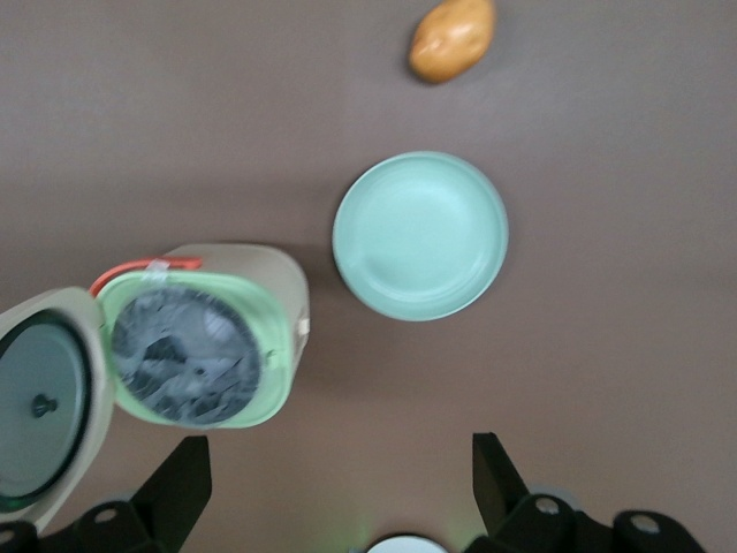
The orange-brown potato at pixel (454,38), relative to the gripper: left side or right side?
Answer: Right.
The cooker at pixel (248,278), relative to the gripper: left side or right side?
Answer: Left.
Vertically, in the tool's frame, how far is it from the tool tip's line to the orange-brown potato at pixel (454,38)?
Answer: Up: 24.8 cm.
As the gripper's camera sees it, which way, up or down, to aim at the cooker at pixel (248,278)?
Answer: Up.
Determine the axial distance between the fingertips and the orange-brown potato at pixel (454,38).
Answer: 30.9 cm.
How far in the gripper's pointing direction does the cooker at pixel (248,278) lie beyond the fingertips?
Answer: 25.6 cm.
